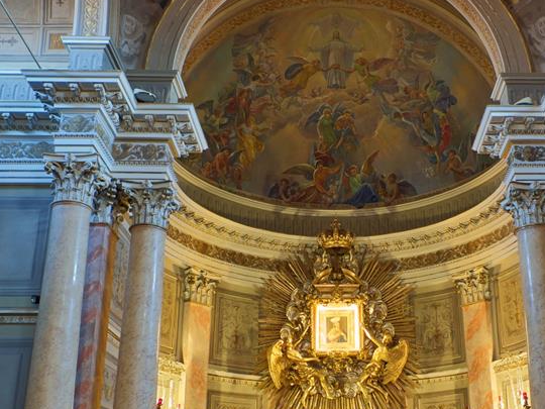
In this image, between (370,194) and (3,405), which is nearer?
(3,405)

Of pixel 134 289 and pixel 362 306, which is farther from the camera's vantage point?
pixel 362 306

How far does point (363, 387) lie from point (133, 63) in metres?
8.59

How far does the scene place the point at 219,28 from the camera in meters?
16.3

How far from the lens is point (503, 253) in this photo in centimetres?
1513

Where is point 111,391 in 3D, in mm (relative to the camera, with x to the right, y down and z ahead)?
(-2608, 3053, 11905)

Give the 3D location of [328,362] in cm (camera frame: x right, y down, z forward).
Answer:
(127, 356, 1607)

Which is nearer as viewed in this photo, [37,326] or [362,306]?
[37,326]

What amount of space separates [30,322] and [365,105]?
10273mm

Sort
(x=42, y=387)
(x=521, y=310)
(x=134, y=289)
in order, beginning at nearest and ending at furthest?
(x=42, y=387), (x=134, y=289), (x=521, y=310)

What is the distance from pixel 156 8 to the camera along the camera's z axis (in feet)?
42.5

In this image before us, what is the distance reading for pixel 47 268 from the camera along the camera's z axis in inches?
397

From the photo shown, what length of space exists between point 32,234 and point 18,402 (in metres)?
2.48

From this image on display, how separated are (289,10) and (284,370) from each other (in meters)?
8.15

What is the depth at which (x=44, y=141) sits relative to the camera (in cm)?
1161

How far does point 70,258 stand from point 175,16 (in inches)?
197

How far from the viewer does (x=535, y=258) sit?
35.7 ft

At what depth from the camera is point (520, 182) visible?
11134 mm

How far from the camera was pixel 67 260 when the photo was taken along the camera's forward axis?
1006 centimetres

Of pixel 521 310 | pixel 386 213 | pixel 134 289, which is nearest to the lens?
pixel 134 289

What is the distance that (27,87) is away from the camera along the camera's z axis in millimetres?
11914

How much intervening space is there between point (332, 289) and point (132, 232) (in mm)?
6428

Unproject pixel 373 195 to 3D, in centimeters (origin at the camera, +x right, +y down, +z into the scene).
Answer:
(260, -23, 1827)
